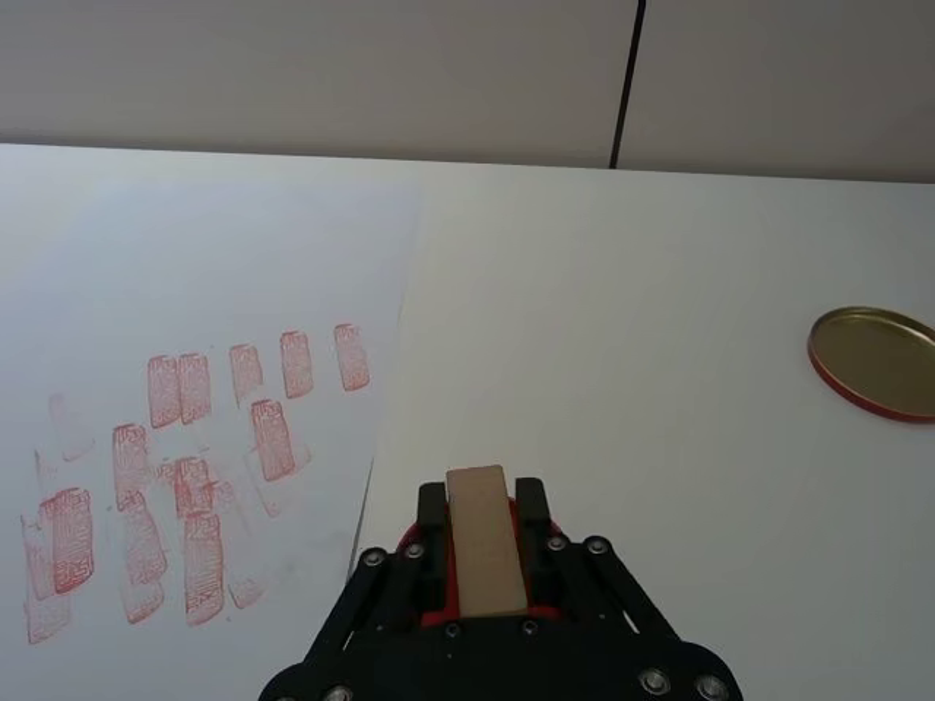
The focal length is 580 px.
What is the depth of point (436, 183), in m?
0.36
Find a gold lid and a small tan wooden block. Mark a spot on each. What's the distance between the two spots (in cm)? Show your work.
Gold lid: at (874, 354), depth ≈ 26.9 cm
Small tan wooden block: at (491, 590), depth ≈ 14.8 cm
Offset in the image plane ≈ 19.6 cm
Depth offset = 26.9 - 14.8 = 12.1 cm
Total distance = √(offset in the image plane² + depth offset²) = √(19.6² + 12.1²) = 23.0 cm
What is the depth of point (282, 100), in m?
0.36
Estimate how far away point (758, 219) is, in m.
0.34
